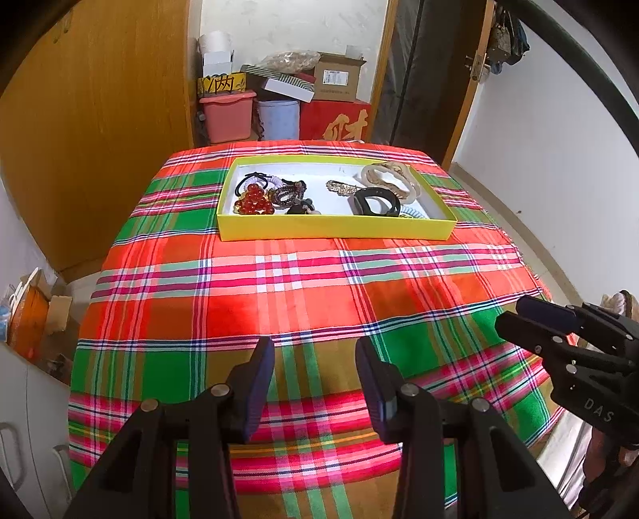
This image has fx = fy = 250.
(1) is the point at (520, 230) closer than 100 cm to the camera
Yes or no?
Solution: No.
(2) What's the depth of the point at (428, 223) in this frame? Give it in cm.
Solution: 26.1 cm.
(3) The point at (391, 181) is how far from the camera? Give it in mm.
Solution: 365 mm.
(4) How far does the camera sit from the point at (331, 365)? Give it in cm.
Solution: 17.6 cm.
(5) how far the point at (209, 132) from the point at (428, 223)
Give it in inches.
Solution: 36.2 in.
